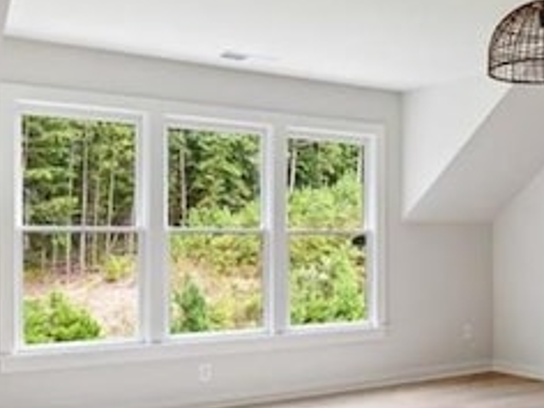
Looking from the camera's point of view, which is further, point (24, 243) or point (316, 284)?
point (316, 284)

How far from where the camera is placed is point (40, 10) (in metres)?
4.74

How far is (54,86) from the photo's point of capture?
5489 millimetres

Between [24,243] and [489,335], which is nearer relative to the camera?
[24,243]

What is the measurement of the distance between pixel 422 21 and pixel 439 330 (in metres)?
3.20

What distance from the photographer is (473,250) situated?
712 centimetres

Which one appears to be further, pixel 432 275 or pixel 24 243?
pixel 432 275

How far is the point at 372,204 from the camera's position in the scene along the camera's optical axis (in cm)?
670

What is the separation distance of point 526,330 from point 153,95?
362 cm

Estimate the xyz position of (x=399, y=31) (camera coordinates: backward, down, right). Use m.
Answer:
(-4.82, -1.03, 0.76)

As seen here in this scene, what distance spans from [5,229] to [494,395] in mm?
3559

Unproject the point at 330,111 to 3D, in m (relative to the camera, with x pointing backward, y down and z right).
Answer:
(-6.45, -0.72, 0.47)

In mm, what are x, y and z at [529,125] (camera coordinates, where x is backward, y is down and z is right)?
(-6053, -606, 1966)

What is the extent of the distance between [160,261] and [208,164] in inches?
30.8

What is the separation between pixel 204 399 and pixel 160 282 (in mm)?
889

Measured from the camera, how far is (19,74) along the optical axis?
5403 millimetres

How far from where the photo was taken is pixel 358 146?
6.73 metres

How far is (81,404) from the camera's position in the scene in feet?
18.2

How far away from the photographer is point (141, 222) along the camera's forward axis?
5.77 m

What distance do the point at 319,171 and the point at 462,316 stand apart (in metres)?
1.87

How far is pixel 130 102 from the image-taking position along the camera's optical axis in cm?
570
